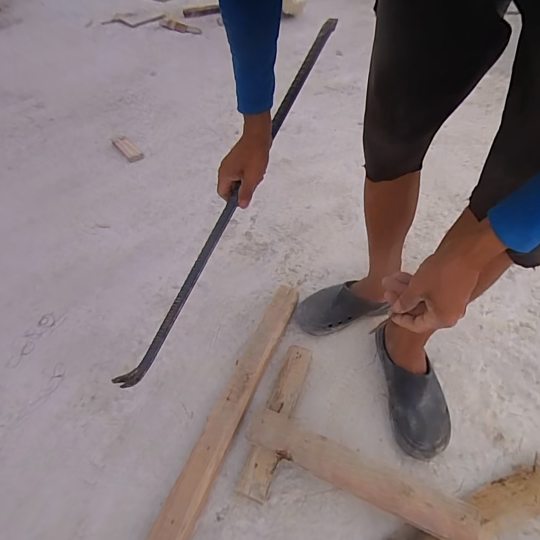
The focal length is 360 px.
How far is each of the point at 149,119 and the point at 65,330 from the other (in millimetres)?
1064

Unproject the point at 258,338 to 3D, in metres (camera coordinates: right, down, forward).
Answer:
(-0.027, 0.154, 0.812)

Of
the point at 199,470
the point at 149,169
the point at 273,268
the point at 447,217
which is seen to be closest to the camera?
the point at 199,470

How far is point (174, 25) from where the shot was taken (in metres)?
2.33

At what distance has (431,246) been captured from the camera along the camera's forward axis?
1.01 meters

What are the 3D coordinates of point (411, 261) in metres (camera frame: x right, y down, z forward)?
(0.387, -0.024, 0.990)

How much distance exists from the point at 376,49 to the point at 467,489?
73.4cm

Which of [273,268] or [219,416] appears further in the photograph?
[273,268]

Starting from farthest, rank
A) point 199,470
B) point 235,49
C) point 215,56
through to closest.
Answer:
point 215,56 > point 199,470 > point 235,49

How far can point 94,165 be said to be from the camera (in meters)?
1.33

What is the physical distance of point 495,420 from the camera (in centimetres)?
71.5

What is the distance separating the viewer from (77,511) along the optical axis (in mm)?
630

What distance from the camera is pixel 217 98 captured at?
5.550 ft

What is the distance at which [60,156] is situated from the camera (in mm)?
1373

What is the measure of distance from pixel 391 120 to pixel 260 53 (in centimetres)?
21.4

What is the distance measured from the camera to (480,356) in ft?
2.64

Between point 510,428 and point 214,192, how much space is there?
101.5cm

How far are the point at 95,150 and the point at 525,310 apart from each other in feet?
4.95

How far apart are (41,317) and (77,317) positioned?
92 millimetres

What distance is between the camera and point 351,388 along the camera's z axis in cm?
76.9

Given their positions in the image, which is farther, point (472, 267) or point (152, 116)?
point (152, 116)

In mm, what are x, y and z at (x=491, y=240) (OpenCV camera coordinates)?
(231, -30, 377)

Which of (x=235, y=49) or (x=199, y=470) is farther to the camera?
(x=199, y=470)
